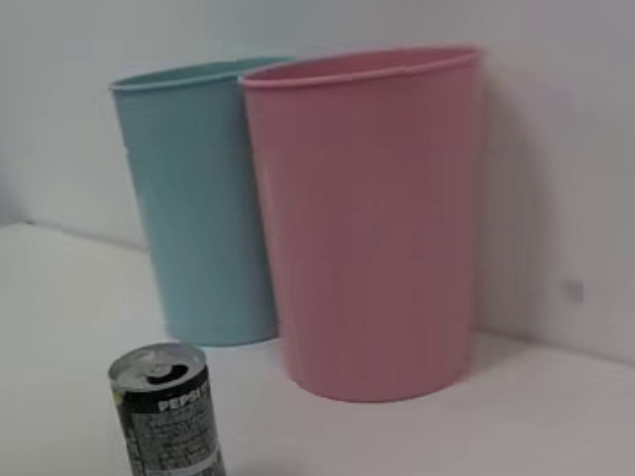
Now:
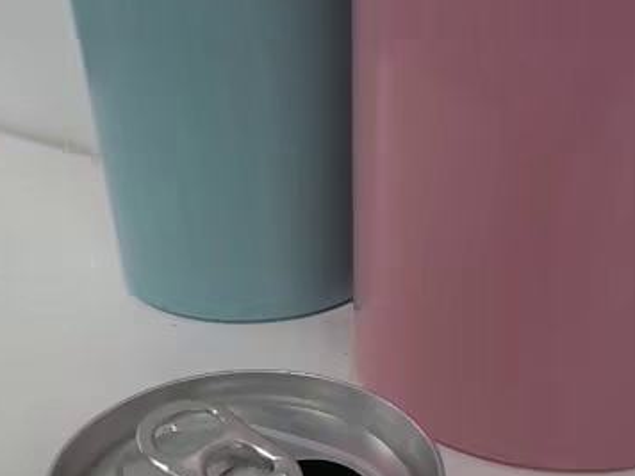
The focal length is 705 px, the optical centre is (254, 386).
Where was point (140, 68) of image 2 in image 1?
[164, 218]
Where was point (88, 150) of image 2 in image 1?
[139, 247]
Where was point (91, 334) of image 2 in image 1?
hidden
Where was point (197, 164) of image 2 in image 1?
[194, 263]
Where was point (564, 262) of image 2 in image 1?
[341, 303]
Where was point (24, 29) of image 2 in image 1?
[96, 171]
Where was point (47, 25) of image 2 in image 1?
[111, 170]
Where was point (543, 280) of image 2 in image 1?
[334, 311]
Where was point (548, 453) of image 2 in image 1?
[356, 394]
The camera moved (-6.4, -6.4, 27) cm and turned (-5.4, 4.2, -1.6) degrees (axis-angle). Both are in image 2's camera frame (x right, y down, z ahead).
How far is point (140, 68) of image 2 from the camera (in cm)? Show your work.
Match in image 1: (164, 218)
Lens distortion: small
With the camera's turn undone = (164, 218) rotated by (5.4, -4.2, 1.6) degrees = (113, 140)
Disparity in y = 140 - 68 = 72 px
Pixels from centre = 140 - 386 = -246 px
Depth = (focal length × move down - pixels from centre × move ahead) / disparity = (705 × (-6.4) - (-246) × 27) / 72 = (-4512 - (-6642)) / 72 = 2130 / 72 = 29.6 cm
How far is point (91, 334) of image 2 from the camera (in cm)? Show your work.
Match in image 1: hidden, so can't triangulate
Estimated depth ≈ 34.8 cm
